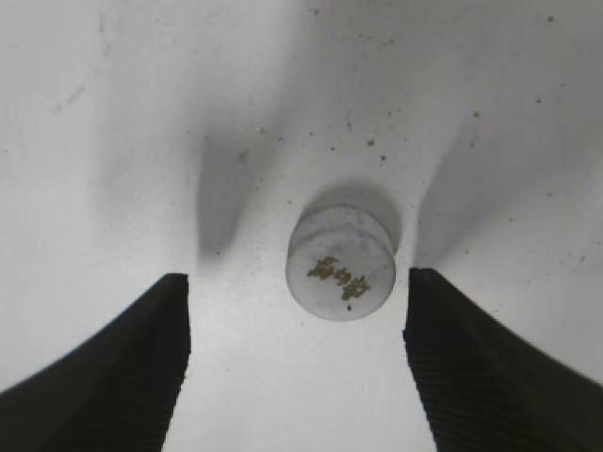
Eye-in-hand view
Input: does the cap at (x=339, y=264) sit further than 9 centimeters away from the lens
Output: Yes.
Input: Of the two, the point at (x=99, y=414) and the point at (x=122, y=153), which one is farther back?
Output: The point at (x=122, y=153).
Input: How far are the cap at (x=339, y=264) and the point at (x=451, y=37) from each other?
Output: 6 centimeters.
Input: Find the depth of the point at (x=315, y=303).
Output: 12 centimeters.
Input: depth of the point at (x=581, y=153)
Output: 11 centimeters.
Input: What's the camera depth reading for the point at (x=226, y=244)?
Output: 13 centimeters.
